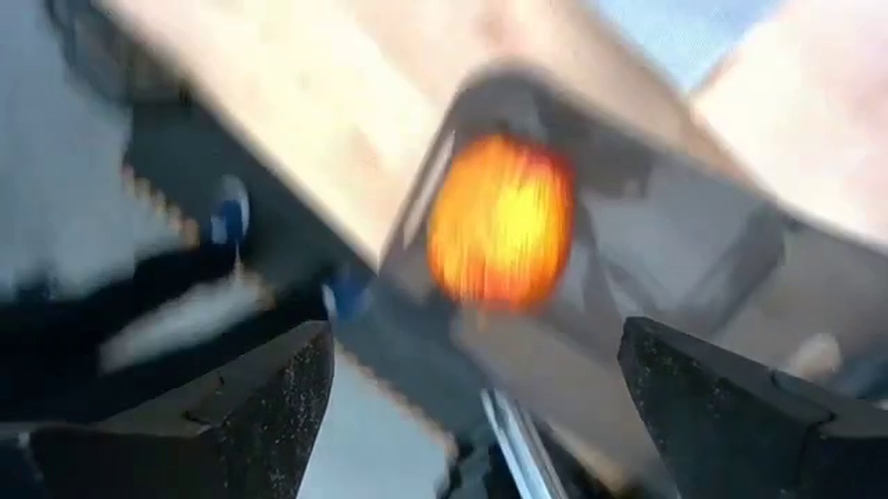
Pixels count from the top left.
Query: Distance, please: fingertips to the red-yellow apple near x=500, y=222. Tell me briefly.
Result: I estimate 0.112 meters.
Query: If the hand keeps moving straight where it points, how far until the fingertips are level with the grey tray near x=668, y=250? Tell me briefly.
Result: Estimated 0.146 meters.
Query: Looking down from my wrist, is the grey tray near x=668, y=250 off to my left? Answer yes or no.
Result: No
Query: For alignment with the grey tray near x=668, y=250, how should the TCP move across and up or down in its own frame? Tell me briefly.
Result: Go 0.120 meters to the right and 0.034 meters down.
